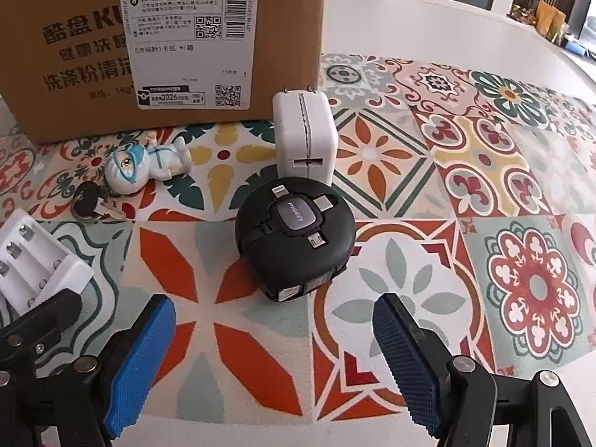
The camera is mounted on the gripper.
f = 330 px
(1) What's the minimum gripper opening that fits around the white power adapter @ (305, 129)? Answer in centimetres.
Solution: 2.9 cm
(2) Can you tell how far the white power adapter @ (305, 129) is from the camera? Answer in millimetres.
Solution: 144 mm
